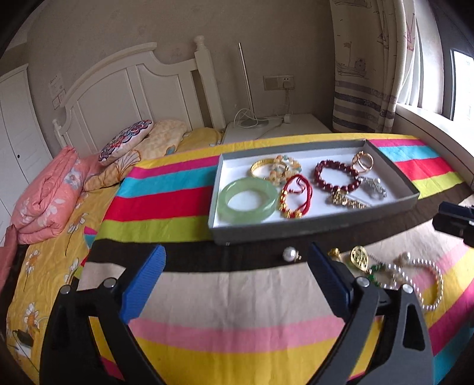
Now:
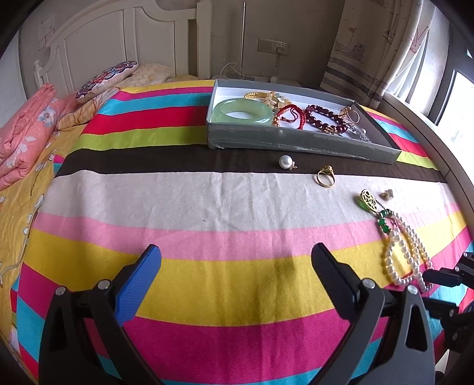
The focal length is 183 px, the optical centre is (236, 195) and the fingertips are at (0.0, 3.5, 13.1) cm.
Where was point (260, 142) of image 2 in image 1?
[264, 236]
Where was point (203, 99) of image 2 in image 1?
[212, 175]
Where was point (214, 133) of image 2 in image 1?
[218, 235]
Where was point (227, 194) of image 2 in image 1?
[232, 295]
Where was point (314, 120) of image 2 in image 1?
[324, 184]
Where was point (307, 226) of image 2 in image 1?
[305, 320]
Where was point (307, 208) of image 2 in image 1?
[307, 301]
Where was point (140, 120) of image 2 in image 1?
[155, 207]
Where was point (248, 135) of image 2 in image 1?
[251, 234]
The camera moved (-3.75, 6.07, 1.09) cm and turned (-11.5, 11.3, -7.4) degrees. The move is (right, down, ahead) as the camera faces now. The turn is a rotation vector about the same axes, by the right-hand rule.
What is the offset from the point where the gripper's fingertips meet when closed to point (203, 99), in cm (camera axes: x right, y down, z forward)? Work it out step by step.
In image 1: (212, 175)
Lens distortion: too large to triangulate
Depth ≈ 28.3 cm
Right of the camera ≈ -5.8 cm
Down from the camera ≈ -16.7 cm
Offset = (right, down, depth) − fingertips = (-5.8, -16.7, 28.3) − (0.0, 3.5, 13.1) = (-5.8, -20.2, 15.2) cm
If I closed now, would that point be between the fingertips? no
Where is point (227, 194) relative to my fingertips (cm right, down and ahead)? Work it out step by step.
In image 1: (232, 295)
Lens distortion: too large to triangulate
Depth ≈ 15.4 cm
Right of the camera = (x − centre x) × depth / focal length = (227 − 236) × 15.4 / 183 = -0.8 cm
Down from the camera = (y − centre y) × depth / focal length = (194 − 195) × 15.4 / 183 = -0.1 cm
Offset = (right, down, depth) − fingertips = (-0.8, -0.1, 15.4) − (0.0, 3.5, 13.1) = (-0.8, -3.6, 2.3) cm
If I closed now, would that point be between the fingertips? no
